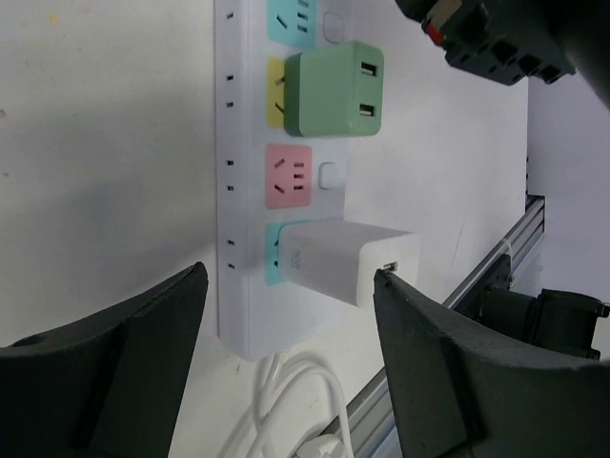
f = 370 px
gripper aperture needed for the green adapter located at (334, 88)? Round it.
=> 5 centimeters
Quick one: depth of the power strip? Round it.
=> 20 centimeters
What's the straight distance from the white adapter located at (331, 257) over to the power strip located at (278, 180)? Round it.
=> 5 centimeters
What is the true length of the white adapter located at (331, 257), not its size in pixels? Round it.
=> 7 centimeters
